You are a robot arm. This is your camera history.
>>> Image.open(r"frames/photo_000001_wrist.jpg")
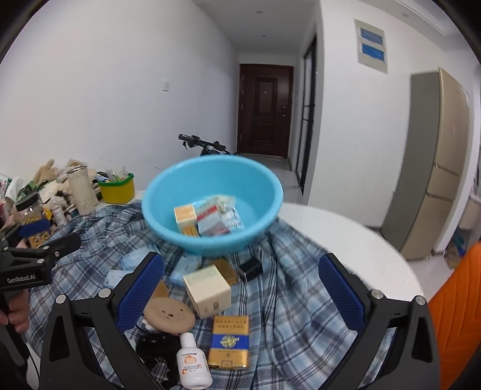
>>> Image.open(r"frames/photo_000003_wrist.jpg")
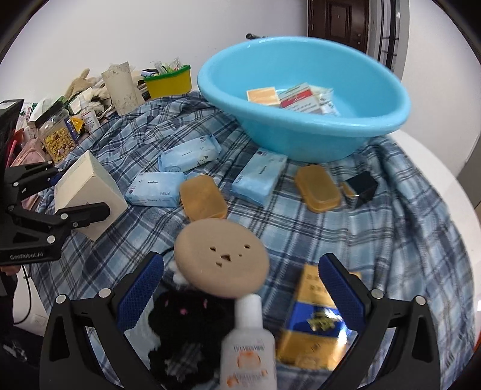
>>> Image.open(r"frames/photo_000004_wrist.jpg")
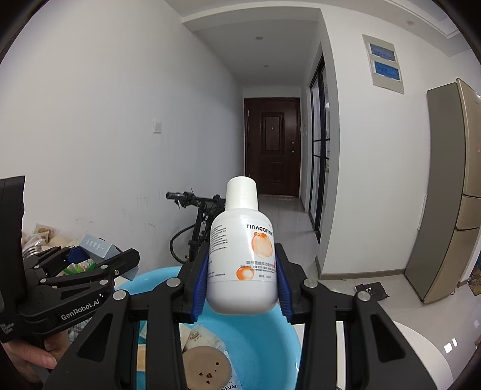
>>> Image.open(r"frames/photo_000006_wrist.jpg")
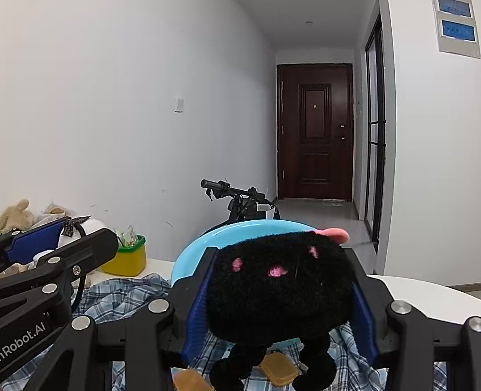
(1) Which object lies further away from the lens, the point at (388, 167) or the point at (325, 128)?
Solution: Comparing how far the point at (388, 167) and the point at (325, 128) are from the camera, the farther is the point at (325, 128).
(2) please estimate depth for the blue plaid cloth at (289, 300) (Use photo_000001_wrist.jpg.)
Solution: The depth of the blue plaid cloth at (289, 300) is 0.274m.
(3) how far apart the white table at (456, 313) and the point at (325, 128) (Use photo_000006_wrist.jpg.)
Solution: The white table at (456, 313) and the point at (325, 128) are 3.954m apart.
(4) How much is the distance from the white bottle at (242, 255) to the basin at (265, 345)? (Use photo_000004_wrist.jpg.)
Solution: The distance from the white bottle at (242, 255) to the basin at (265, 345) is 0.217m.
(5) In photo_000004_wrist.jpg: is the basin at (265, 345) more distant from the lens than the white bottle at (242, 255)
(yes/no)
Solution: yes
